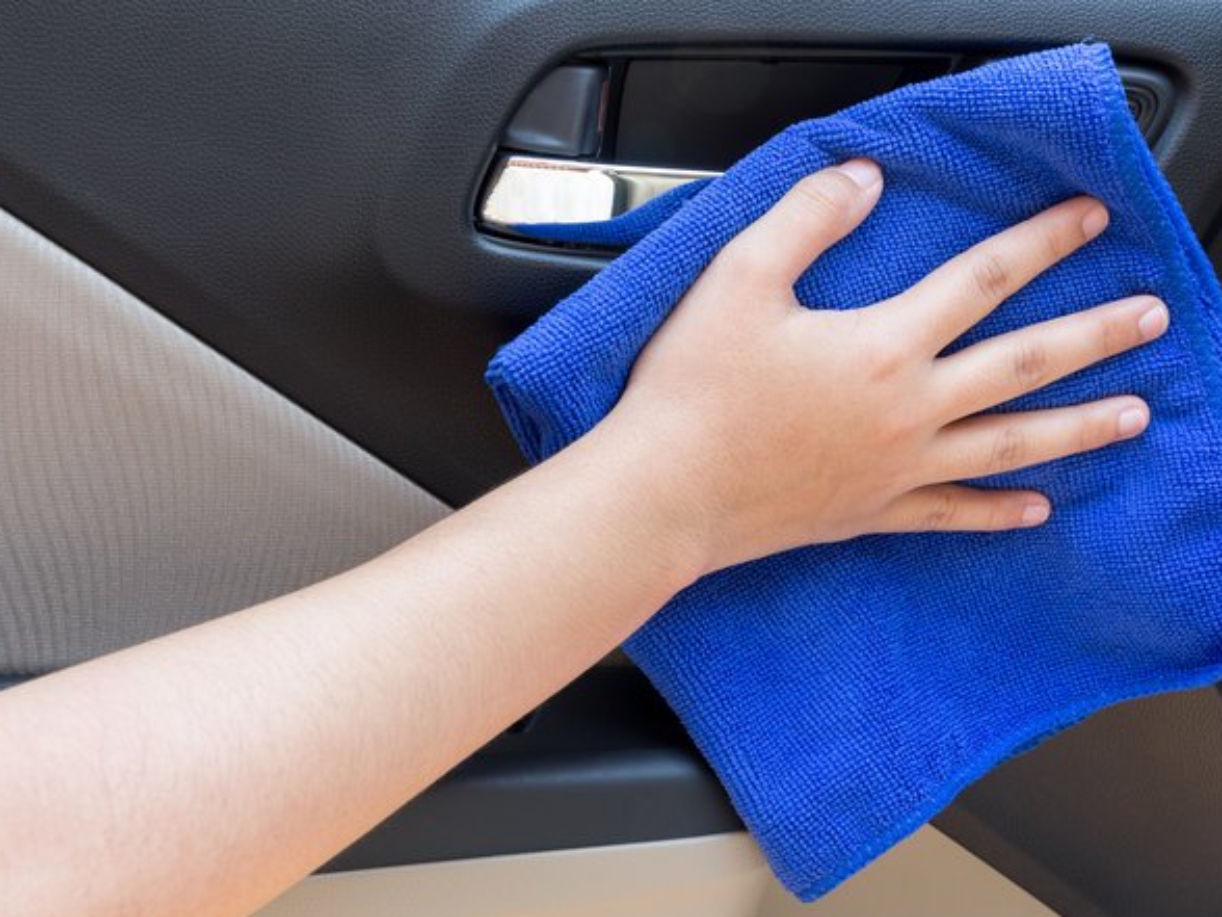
Q1. How far away from the viewer does the folded cloth sit?
Options: 1569 millimeters | 330 millimeters | 719 millimeters
A1. 719 millimeters

